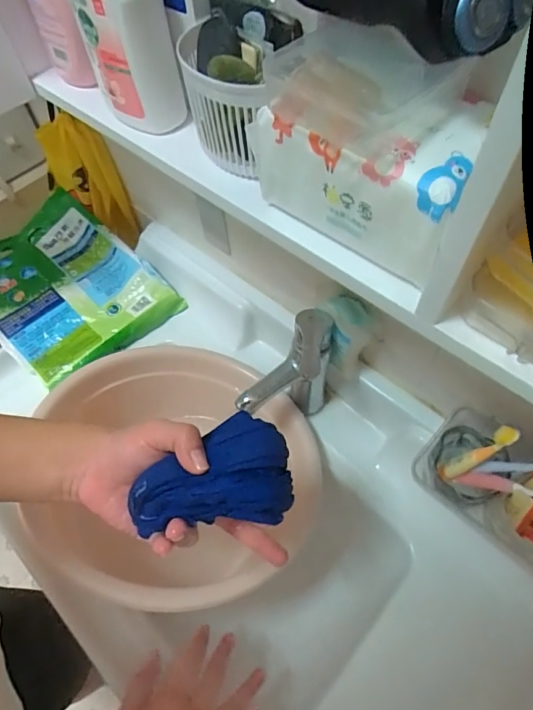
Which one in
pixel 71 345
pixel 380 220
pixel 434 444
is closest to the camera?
pixel 380 220

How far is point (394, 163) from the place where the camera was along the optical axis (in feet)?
0.845

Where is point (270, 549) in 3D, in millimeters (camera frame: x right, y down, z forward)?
(3, 164, 376)

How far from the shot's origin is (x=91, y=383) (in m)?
0.610

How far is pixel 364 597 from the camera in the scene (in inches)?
22.22

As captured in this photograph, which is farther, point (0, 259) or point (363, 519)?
point (0, 259)

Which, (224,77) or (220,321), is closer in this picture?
(224,77)

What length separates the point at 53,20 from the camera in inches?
15.83

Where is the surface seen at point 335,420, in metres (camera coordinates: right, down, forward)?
(0.101, 0.095, 0.646)

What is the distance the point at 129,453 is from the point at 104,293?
464 mm

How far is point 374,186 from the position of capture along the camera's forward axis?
0.271 metres

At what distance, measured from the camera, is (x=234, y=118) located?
1.111 ft

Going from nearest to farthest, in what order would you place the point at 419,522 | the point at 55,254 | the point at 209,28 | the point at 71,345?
the point at 209,28
the point at 419,522
the point at 71,345
the point at 55,254

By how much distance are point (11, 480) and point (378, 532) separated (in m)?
0.444

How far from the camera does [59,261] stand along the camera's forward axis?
0.777m

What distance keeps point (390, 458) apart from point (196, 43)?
519 millimetres

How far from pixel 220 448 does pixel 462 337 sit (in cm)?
18.8

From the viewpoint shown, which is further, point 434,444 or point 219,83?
point 434,444

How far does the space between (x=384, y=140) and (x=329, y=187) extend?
0.157 feet

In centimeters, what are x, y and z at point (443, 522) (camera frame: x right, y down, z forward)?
(22.4, 21.2, 56.5)

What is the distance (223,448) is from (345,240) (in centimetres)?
17.9

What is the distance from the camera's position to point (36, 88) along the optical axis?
0.476m

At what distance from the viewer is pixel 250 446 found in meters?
0.330
